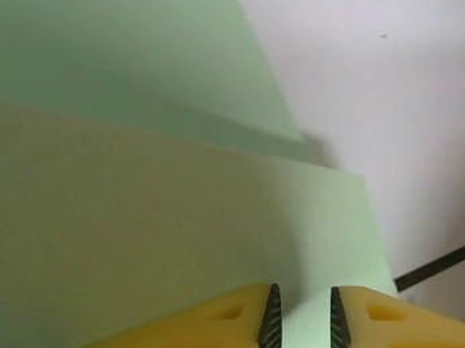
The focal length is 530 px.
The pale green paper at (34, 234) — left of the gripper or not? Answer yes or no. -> yes
